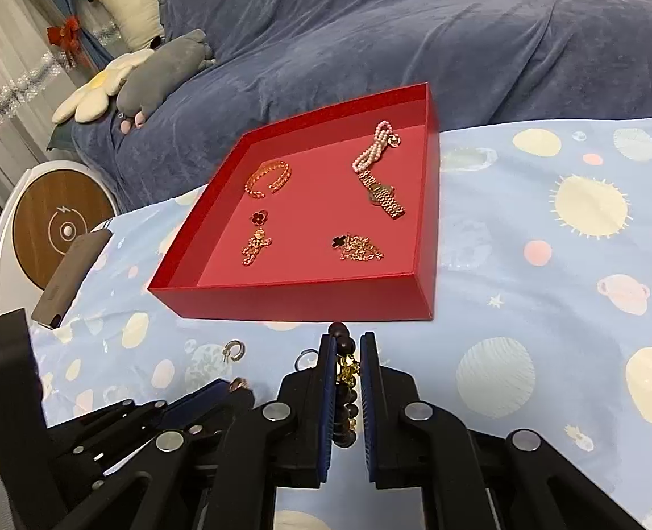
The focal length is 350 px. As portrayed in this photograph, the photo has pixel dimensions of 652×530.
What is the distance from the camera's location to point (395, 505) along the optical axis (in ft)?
0.502

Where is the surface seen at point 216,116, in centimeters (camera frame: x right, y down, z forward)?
(-30.2, -39.9, 86.1)

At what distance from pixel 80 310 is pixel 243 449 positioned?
51.5 centimetres

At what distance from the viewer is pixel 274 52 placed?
2.927 feet

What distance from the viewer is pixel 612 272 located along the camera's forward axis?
171 mm

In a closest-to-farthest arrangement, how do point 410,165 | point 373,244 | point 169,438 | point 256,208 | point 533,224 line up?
point 169,438 < point 533,224 < point 373,244 < point 410,165 < point 256,208

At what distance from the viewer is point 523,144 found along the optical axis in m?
0.274

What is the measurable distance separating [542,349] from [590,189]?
0.144 m

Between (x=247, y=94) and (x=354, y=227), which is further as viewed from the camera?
(x=247, y=94)

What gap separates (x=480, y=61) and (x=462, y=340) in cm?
63.2

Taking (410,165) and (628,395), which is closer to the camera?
(628,395)

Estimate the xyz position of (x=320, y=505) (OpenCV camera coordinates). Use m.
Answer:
(-0.005, 0.139, 0.168)

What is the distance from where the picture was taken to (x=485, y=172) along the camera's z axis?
27.2cm

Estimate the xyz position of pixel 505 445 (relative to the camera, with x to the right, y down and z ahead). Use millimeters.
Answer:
(40, 41, 64)

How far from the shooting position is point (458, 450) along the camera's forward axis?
62mm

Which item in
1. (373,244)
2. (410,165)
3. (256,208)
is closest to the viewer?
(373,244)

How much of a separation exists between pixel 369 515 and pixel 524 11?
0.852 metres

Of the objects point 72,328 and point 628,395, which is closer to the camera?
point 628,395

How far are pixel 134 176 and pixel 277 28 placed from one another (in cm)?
72.2

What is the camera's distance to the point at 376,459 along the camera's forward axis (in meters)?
0.068

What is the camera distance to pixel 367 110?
353 mm

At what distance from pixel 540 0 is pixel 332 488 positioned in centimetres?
91.8

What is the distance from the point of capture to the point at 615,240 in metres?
0.181
